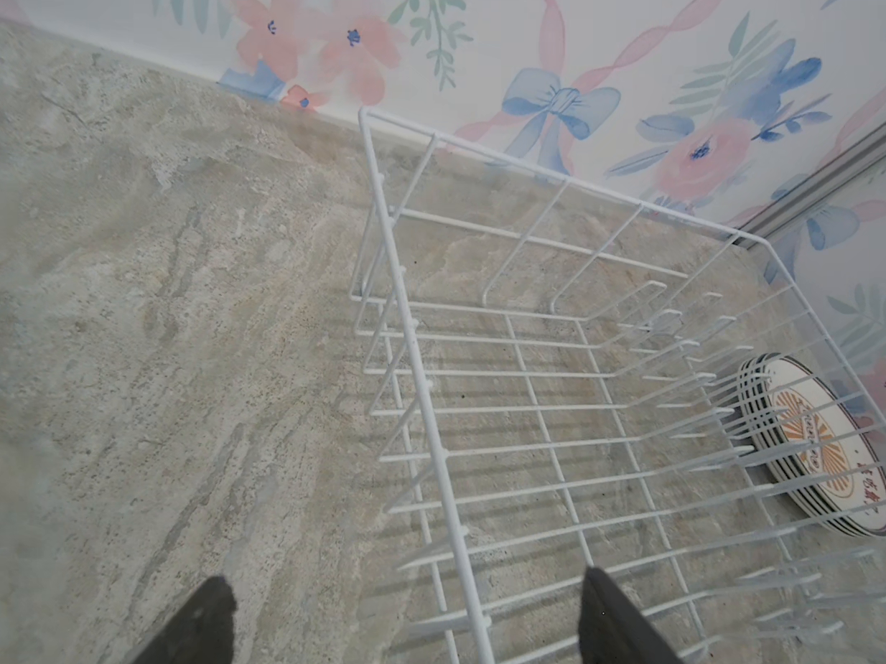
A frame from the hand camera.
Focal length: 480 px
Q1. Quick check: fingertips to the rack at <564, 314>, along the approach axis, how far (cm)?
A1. about 34.7cm

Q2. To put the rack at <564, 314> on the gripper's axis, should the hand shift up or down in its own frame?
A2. down

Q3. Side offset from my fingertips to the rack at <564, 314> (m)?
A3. right: 0.162m

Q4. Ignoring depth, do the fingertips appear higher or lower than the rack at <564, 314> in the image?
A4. lower

